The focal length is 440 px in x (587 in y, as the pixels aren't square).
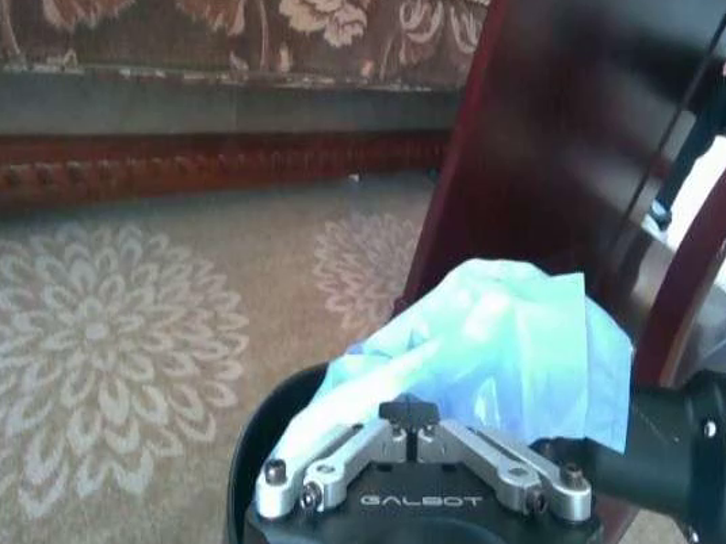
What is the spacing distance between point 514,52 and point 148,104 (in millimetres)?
583

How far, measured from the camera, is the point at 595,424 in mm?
211

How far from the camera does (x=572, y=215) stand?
1.078 m

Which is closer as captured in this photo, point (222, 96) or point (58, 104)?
point (58, 104)

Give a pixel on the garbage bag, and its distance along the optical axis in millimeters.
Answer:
(501,344), 223 millimeters

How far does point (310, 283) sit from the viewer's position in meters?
0.905

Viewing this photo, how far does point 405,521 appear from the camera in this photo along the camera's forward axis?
0.376 ft

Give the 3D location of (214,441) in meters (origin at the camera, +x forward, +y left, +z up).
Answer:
(0.624, 0.205, -0.177)

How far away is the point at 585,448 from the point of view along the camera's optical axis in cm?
21.1

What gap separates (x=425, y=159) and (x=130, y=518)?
36.98 inches

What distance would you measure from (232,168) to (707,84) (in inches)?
55.67

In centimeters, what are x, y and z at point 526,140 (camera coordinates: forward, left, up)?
(77.7, -29.4, 17.8)

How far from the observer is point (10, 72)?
555mm

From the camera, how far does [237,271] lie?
2.845ft

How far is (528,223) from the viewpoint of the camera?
0.943 metres

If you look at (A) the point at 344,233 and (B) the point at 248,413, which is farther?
(A) the point at 344,233

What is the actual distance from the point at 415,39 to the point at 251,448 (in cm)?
78.2

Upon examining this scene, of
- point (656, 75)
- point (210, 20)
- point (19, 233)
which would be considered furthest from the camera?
point (656, 75)
